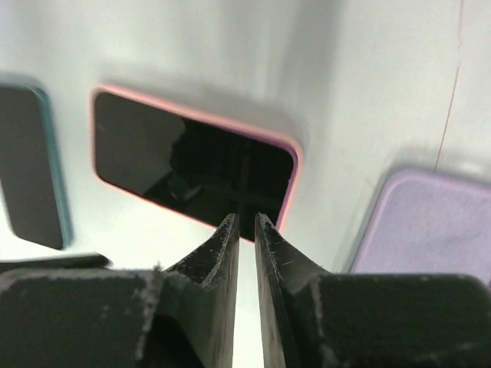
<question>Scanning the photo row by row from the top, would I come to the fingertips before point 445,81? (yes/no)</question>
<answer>No</answer>
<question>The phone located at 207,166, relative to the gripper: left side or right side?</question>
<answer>Left</answer>
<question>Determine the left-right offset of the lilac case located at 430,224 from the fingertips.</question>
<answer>Right: 4.1 inches</answer>
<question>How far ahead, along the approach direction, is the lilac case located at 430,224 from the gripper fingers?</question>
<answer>0.3 inches</answer>
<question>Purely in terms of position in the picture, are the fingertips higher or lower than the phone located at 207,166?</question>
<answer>Lower</answer>
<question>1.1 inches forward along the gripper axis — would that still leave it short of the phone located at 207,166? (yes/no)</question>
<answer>Yes</answer>
